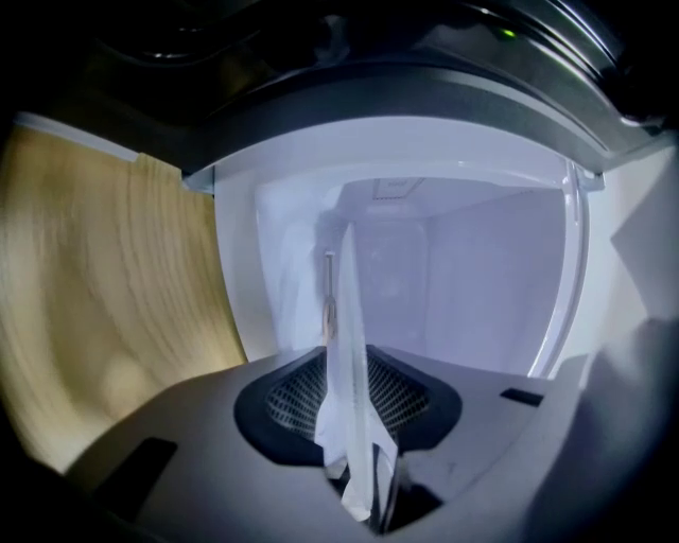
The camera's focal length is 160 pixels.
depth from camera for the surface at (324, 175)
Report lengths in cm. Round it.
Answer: 7 cm
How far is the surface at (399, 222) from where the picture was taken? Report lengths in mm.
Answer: 296 mm
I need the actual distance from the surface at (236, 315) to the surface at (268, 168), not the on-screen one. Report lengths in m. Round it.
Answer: 0.08 m
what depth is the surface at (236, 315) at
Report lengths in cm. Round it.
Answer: 8 cm
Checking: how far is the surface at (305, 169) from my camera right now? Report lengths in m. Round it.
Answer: 0.06 m
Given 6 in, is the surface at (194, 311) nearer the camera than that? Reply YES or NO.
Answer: YES
